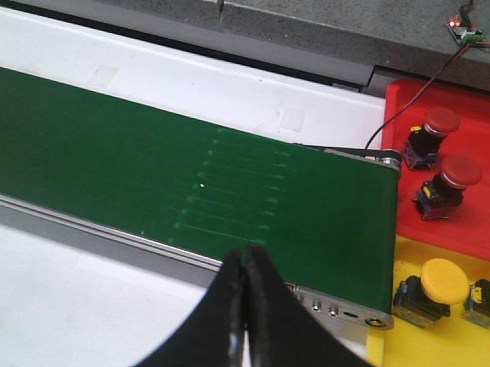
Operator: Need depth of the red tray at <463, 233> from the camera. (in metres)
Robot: 0.417
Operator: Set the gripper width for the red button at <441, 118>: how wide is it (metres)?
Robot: 0.036
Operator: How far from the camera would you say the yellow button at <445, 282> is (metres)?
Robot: 0.303
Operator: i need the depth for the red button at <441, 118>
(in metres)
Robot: 0.416
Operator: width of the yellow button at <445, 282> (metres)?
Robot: 0.036
